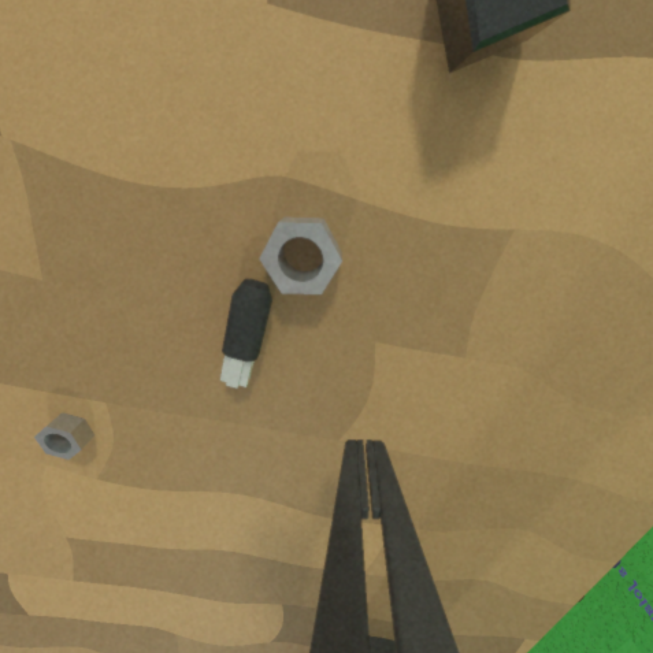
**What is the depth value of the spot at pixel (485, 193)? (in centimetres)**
11.7 cm.

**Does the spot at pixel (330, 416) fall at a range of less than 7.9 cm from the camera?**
nope

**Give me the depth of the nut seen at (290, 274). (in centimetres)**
Roughly 12.4 cm.

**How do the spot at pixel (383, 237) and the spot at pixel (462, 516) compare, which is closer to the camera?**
Pretty sure it's the spot at pixel (383, 237).

